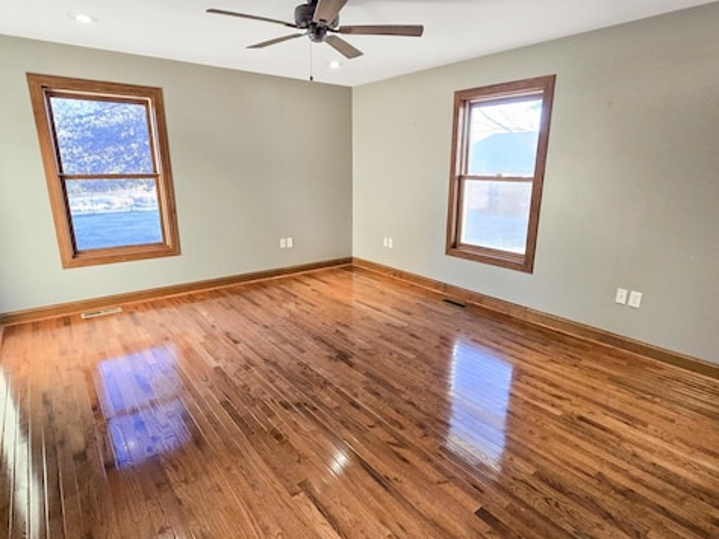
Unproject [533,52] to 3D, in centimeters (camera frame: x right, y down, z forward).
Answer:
(147, -183, 341)

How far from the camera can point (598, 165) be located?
3.14 meters

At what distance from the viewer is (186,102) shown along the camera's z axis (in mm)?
4223

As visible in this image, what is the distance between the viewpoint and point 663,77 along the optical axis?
273cm

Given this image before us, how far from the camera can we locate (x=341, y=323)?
3.73m

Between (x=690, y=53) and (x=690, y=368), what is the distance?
6.98ft

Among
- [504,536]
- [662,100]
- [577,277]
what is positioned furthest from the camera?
[577,277]

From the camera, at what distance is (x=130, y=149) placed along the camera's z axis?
13.4ft

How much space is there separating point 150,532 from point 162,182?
11.4 ft

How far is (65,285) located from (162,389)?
6.79 ft

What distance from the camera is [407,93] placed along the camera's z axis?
4.63 m

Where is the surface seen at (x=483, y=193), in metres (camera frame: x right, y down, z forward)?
(1.28, -0.78, 4.12)

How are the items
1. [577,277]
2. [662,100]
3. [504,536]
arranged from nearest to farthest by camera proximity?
1. [504,536]
2. [662,100]
3. [577,277]

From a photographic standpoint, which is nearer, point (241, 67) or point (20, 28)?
point (20, 28)

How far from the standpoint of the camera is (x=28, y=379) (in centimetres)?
276

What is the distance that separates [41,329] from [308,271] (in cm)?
289

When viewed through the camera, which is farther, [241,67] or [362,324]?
[241,67]

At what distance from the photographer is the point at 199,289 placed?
4654mm

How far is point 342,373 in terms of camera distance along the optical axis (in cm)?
281

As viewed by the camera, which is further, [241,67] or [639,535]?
[241,67]

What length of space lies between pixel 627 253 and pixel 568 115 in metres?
1.20

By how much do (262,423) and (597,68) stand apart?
135 inches

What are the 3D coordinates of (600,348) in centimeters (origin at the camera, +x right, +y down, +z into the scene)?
(195, 65, 319)
